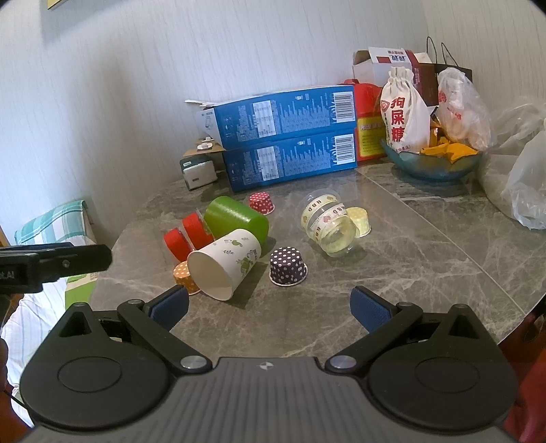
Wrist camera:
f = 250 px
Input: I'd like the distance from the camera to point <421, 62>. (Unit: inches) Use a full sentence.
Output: Point <421, 62> sits 23.2 in from the camera.
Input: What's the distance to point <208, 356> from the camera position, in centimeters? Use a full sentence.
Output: Along the camera's viewing axis, point <208, 356> is 23.6 cm out.
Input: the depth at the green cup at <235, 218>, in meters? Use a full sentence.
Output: The green cup at <235, 218> appears at a camera distance of 0.359 m.
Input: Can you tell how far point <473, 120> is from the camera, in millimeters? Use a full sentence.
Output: From where the picture was taken, point <473, 120> is about 337 mm away.
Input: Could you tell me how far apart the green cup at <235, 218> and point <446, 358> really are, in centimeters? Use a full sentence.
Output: The segment joining the green cup at <235, 218> and point <446, 358> has a length of 32.9 cm.
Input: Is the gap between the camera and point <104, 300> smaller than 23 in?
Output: yep
